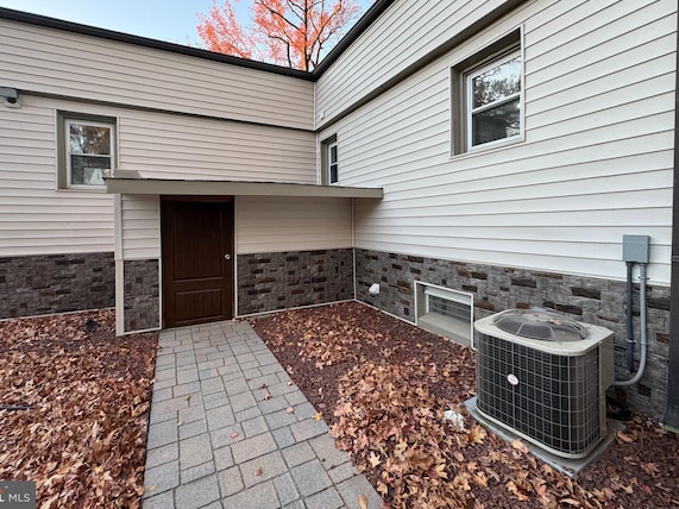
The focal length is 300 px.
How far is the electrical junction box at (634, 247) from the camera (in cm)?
231.4
